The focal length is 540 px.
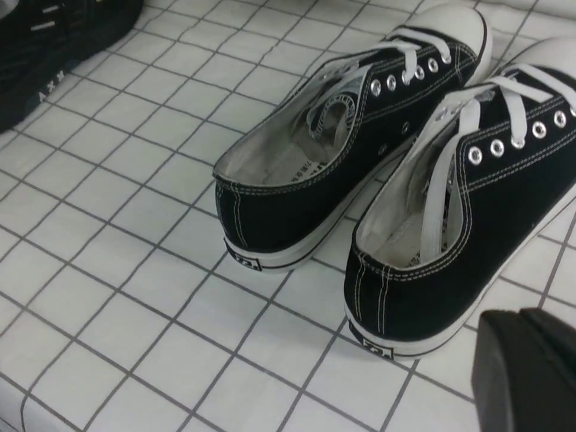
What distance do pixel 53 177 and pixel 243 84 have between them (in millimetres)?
184

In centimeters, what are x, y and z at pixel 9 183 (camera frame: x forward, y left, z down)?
(46.6, 23.5, -2.7)

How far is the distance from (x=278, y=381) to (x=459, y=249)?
0.129 metres

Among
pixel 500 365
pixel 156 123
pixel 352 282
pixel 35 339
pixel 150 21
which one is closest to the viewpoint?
pixel 500 365

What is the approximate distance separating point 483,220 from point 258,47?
12.84 inches

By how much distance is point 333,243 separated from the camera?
0.372m

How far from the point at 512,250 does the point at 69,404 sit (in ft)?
0.915

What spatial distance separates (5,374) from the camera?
1.150 ft

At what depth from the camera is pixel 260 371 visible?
0.324 metres

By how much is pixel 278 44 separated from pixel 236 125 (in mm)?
120

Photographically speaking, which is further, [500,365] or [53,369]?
[53,369]

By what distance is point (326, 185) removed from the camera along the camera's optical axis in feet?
1.064

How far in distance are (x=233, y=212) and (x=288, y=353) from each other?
9.2 cm

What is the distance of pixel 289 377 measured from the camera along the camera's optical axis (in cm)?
31.9

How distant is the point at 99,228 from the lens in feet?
1.363

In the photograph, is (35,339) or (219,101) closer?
(35,339)

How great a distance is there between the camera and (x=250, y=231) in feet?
1.067

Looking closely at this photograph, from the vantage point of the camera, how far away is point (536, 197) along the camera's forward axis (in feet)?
1.058

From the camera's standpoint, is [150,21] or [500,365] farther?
[150,21]

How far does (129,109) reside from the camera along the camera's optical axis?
1.666 feet

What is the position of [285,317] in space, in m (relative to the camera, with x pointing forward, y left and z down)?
(0.344, 0.002, 0.064)

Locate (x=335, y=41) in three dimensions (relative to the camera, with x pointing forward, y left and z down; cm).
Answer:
(52.6, -4.5, -16.7)

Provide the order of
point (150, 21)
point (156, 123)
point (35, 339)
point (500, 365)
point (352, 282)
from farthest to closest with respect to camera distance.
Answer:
point (150, 21), point (156, 123), point (35, 339), point (352, 282), point (500, 365)
